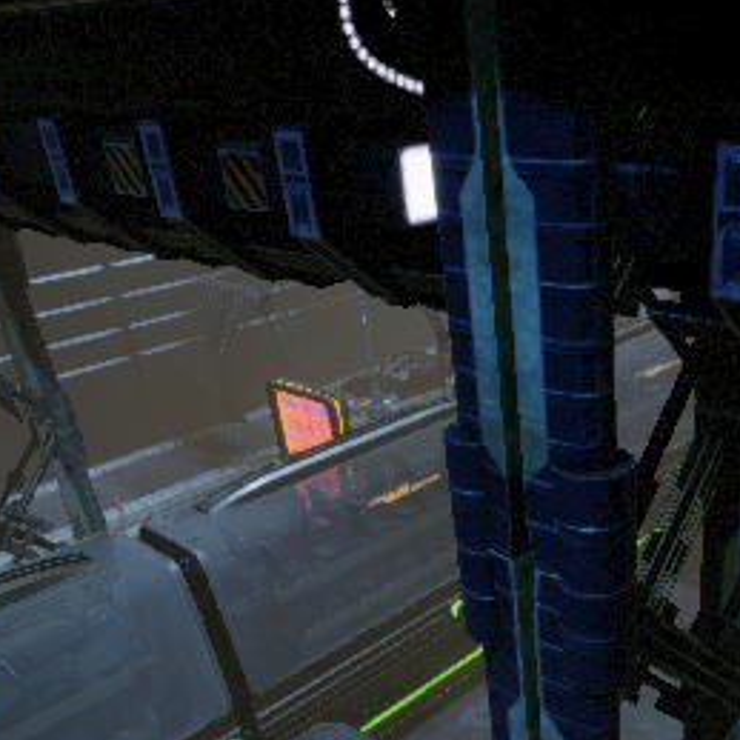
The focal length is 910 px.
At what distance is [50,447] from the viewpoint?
56.2ft

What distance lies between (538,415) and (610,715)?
1.83 meters

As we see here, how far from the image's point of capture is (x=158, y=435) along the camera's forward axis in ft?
111

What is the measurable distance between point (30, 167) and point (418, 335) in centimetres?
3309

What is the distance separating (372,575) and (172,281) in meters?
17.0

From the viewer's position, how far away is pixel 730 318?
3.52 m

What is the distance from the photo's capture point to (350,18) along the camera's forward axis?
178 inches

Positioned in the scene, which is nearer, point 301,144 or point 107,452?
point 301,144

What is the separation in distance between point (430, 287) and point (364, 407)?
2902 centimetres

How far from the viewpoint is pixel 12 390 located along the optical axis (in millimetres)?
16627

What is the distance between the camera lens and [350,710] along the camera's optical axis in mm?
16833

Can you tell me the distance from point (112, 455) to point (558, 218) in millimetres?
30423

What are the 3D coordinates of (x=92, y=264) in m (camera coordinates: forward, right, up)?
(32.07, -8.14, 2.79)

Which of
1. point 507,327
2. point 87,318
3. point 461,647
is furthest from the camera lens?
point 87,318

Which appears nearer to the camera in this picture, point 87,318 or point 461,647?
point 461,647

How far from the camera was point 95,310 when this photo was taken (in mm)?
31796

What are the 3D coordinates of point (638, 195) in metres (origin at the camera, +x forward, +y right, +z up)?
(3.74, 1.08, 0.67)

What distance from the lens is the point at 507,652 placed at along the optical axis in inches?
203

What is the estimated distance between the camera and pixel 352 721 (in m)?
17.0

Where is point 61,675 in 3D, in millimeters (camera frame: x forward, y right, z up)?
(14996, -4794, -4894)

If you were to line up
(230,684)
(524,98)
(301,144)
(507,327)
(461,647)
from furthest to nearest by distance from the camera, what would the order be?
(461,647) → (230,684) → (301,144) → (507,327) → (524,98)

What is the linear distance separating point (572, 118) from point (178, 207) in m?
3.02

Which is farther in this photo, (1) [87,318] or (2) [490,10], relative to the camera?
(1) [87,318]
